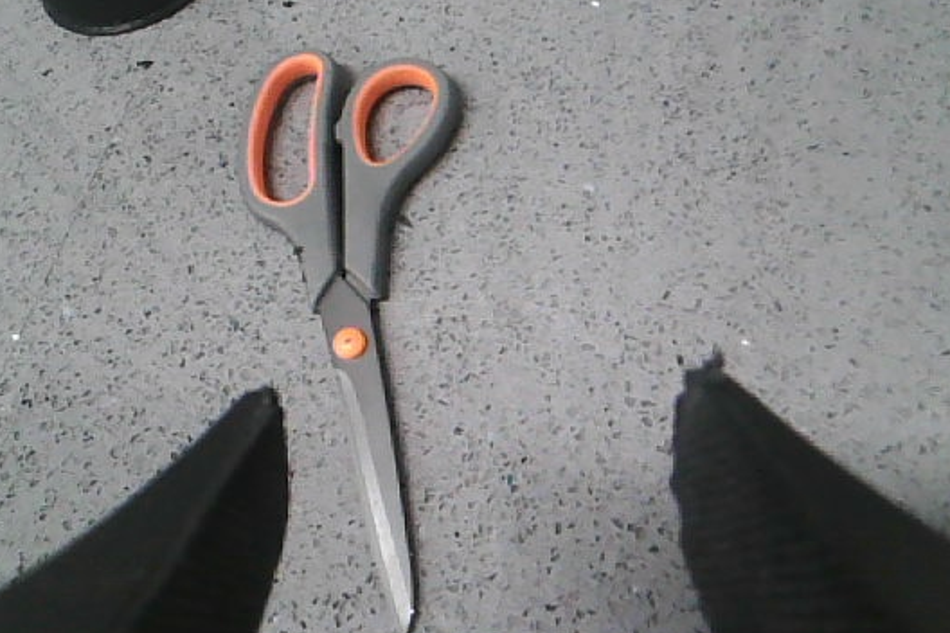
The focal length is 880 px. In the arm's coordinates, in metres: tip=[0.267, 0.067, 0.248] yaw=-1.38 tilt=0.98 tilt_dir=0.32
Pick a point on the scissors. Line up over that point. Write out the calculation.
Scissors: at (337, 223)
Spot straight below the gripper: (592, 623)
Gap right in the picture: about -0.070 m
Gap up in the picture: about 0.123 m
Picture right, in the arm's axes = (cos(yaw), sin(yaw)) = (cos(-1.38), sin(-1.38)) = (0.190, -0.982)
Picture up, in the arm's axes = (-sin(yaw), cos(yaw)) = (0.982, 0.190)
Move = gap right * picture right + gap up * picture up = -0.070 * (0.190, -0.982) + 0.123 * (0.982, 0.190) = (0.107, 0.092) m
Target = tip + move = (0.267, 0.067) + (0.107, 0.092) = (0.374, 0.159) m
Length of the move = sqrt(0.107^2 + 0.092^2) = 0.141 m
Already lined up (within 0.02 m)? 0.141 >= 0.02, so no
